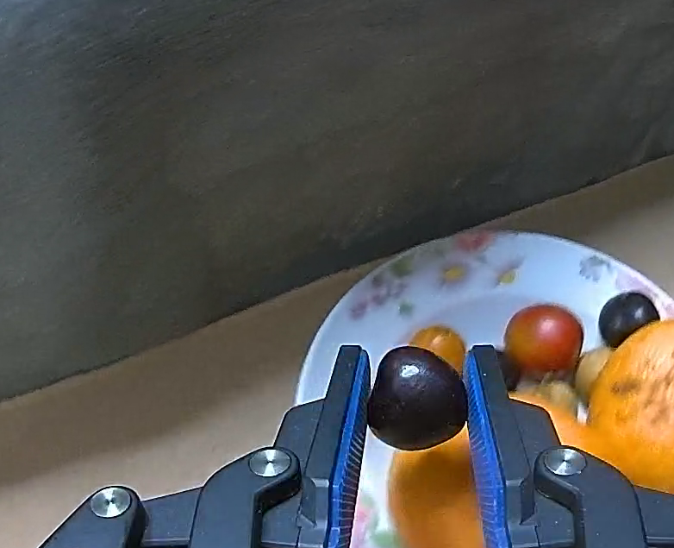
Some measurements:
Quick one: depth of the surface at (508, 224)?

Around 254 mm.

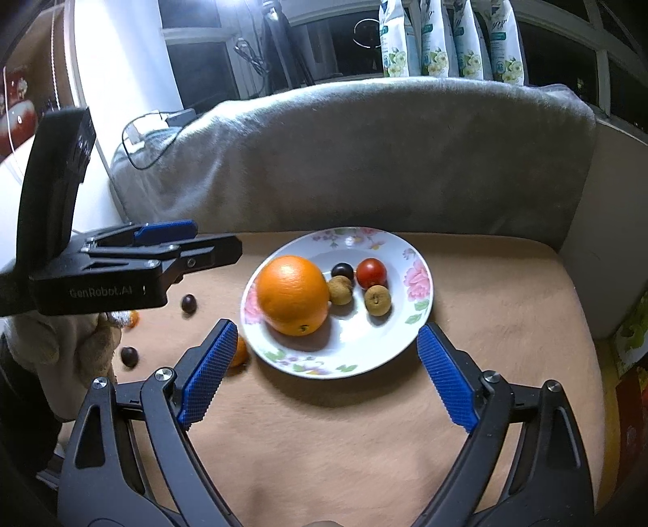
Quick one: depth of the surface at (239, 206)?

Around 312 mm.

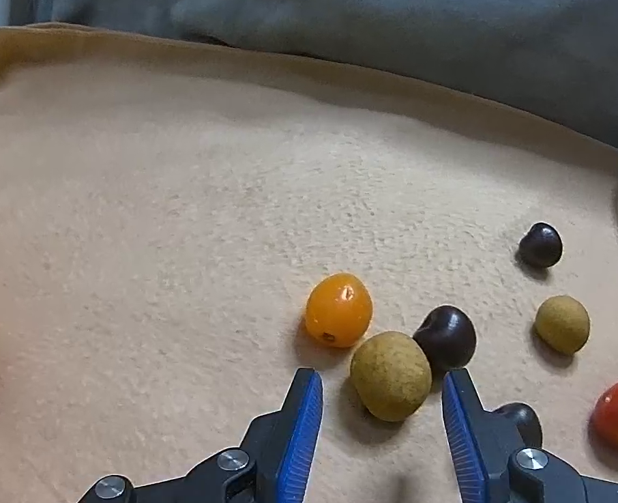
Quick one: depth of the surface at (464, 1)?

Around 212 mm.

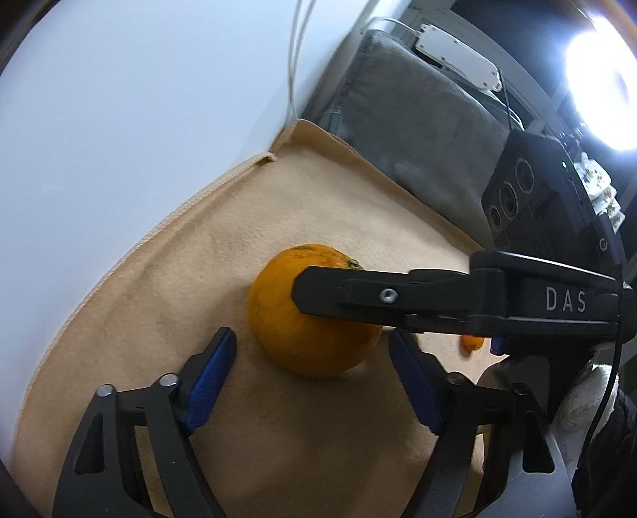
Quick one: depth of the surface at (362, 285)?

Around 84 mm.

